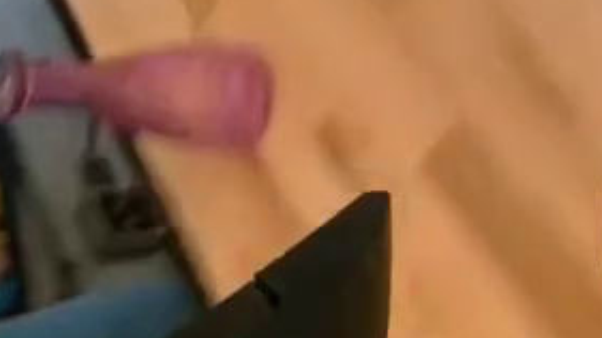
The z-distance from the camera to the pink vase at (144, 97) is 41.0 centimetres.
The z-distance from the camera to the spot at (457, 229) is 35.3 centimetres.
The z-distance from the camera to the spot at (438, 140) is 36.0 centimetres.
The z-distance from the camera to the spot at (234, 127) is 44.1 centimetres.
The z-distance from the camera to the spot at (5, 157) is 259.5 centimetres.
